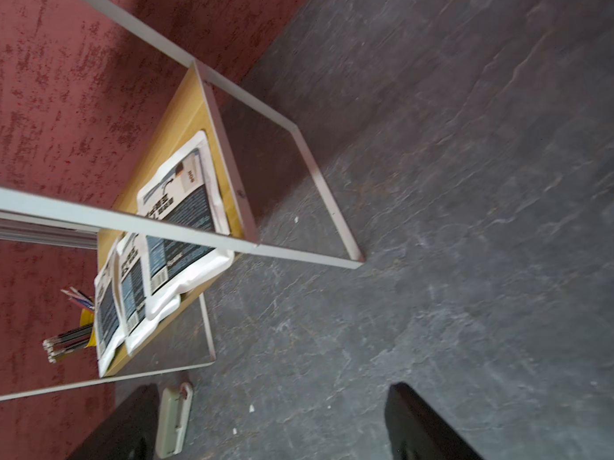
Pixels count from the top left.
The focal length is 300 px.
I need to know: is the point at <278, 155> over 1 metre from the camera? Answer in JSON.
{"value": false}

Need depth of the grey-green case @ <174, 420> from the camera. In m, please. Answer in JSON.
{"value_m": 0.446}

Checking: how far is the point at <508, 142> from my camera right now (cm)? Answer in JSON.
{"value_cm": 26.0}

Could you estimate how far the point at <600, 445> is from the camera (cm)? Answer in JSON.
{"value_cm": 20.7}

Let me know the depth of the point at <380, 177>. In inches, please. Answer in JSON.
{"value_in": 12.7}

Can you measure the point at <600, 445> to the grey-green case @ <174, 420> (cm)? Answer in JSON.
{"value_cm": 48.5}

